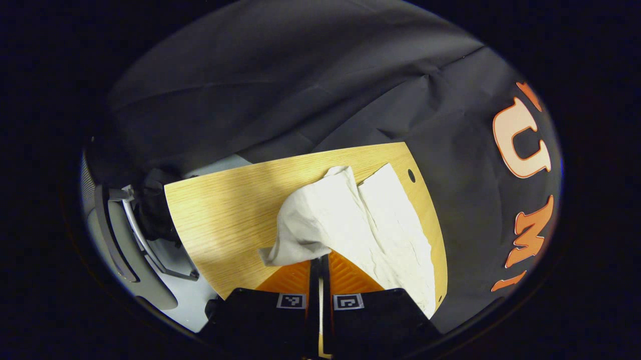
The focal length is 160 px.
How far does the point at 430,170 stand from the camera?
0.597 m

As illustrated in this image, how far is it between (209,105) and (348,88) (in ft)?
1.504

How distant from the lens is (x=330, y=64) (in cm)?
33.7

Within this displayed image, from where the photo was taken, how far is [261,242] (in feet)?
0.525

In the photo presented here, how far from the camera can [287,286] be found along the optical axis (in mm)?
75

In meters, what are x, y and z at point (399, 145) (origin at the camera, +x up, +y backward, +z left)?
(0.179, -0.598, -0.340)

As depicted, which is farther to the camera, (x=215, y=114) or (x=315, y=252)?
(x=215, y=114)

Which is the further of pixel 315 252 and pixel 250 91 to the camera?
pixel 250 91

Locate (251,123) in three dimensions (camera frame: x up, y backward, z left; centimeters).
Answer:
(25.3, -52.6, 26.3)

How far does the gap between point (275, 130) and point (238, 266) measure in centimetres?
64.4

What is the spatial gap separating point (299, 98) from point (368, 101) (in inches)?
10.12

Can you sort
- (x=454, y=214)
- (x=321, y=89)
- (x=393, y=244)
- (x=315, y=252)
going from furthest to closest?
(x=454, y=214) > (x=321, y=89) > (x=393, y=244) > (x=315, y=252)

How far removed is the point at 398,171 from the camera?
46.8 cm

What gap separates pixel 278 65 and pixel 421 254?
72.9 cm

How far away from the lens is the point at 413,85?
1.317 ft

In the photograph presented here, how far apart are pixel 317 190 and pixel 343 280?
15.9 cm

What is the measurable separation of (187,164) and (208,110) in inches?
14.50

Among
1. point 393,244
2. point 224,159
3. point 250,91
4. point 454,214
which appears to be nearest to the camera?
point 393,244

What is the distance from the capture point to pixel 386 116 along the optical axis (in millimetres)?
518

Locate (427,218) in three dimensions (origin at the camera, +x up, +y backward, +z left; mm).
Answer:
(-160, -502, -422)

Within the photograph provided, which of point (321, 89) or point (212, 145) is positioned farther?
point (212, 145)

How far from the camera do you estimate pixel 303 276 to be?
90 millimetres

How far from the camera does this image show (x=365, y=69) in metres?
0.366
